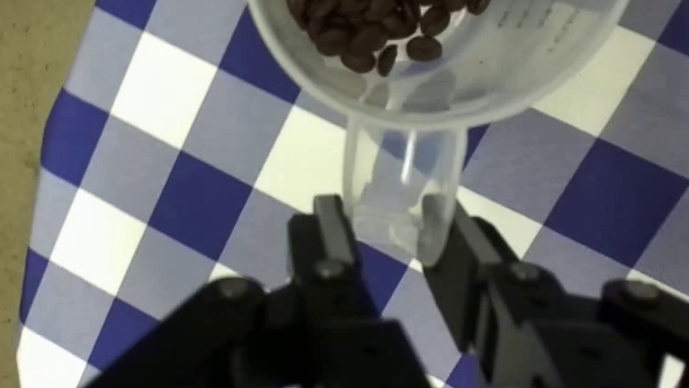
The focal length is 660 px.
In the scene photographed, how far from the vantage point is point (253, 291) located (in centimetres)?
11.8

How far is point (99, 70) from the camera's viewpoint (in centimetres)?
31.3

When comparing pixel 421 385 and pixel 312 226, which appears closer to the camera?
pixel 421 385

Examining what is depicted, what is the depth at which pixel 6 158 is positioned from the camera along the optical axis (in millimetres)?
1121

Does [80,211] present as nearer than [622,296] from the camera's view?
No

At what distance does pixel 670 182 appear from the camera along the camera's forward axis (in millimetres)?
292

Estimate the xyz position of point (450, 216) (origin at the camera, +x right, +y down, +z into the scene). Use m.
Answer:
(0.025, 0.005, 0.162)

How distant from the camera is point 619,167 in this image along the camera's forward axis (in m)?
0.293

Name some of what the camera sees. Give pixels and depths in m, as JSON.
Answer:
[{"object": "jug", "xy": [550, 24], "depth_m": 0.163}]

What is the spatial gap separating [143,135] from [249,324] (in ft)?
0.753

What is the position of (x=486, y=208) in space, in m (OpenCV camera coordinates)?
(0.062, 0.006, 0.303)

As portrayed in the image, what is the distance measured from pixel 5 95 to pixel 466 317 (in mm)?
1150

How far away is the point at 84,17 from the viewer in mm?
1059

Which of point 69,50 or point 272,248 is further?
point 69,50

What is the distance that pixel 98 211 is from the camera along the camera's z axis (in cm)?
32.9

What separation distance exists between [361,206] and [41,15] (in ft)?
3.541

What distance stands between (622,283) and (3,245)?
123.5cm

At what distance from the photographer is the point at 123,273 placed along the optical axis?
1.094 ft
